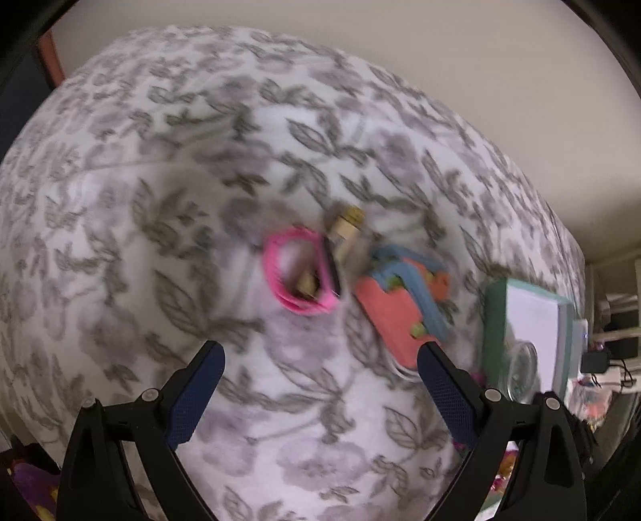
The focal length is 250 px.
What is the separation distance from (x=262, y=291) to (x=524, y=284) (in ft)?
0.900

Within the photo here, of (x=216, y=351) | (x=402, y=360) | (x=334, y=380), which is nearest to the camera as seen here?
(x=216, y=351)

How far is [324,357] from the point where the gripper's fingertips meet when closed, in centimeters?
5.4

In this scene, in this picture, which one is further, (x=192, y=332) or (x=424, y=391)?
(x=424, y=391)

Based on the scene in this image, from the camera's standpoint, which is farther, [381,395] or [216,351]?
[381,395]

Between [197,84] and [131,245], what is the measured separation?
0.212 metres

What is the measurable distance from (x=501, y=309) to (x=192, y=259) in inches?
11.11

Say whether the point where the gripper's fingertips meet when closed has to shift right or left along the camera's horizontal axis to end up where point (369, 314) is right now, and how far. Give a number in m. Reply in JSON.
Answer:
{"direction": "right", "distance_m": 0.034}

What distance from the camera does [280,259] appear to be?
0.608 feet

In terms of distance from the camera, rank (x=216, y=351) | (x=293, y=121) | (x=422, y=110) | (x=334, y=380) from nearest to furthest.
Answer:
(x=216, y=351) → (x=334, y=380) → (x=293, y=121) → (x=422, y=110)

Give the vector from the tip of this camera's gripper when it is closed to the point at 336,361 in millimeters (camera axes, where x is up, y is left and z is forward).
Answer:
(-31, -13, 48)

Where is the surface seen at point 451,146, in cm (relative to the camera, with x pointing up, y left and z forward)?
(17.0, -17.4, 25.9)

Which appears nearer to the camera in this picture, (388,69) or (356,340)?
(356,340)

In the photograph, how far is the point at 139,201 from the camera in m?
0.167

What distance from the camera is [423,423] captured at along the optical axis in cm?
18.2

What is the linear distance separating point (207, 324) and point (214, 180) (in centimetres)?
11.9

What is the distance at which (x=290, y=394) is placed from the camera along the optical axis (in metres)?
0.167

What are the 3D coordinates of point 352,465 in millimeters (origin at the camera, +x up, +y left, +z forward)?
(-162, -28, 162)

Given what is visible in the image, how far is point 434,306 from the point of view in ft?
0.507

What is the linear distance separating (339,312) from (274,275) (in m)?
0.057

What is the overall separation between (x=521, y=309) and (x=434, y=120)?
275mm

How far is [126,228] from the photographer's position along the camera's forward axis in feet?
0.529

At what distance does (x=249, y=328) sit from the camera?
0.560ft

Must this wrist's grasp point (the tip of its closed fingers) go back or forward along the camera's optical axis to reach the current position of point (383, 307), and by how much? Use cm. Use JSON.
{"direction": "forward", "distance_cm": 2.6}

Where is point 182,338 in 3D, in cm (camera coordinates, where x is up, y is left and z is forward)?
(-4.7, 10.1, 15.8)

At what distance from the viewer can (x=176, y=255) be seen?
16.9cm

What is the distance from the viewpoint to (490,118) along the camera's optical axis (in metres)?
0.264
